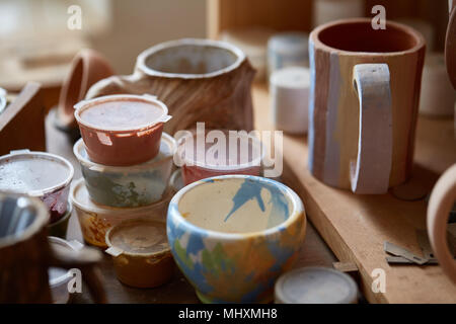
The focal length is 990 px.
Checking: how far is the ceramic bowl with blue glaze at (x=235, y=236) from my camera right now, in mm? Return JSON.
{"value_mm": 654}
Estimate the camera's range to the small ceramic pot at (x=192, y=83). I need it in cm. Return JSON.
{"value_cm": 80.9}
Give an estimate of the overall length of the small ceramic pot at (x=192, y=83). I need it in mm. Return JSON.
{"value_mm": 129}
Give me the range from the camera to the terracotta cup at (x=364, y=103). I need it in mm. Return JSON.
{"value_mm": 722}
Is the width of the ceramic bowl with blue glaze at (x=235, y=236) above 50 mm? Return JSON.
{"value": true}
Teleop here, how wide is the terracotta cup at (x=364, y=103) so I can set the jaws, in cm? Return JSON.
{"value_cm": 8.3}
